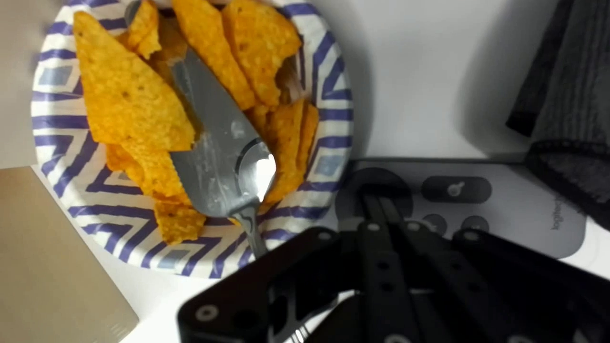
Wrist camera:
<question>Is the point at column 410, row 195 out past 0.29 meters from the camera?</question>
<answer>no</answer>
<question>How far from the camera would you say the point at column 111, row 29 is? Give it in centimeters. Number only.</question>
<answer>16.5</answer>
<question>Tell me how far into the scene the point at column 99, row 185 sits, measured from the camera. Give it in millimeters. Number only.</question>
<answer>176</answer>
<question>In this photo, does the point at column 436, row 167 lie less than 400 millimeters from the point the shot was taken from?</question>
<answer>yes</answer>
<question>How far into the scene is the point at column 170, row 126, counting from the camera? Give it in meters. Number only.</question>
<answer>0.163</answer>
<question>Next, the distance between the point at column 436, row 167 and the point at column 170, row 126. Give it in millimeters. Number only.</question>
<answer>129</answer>
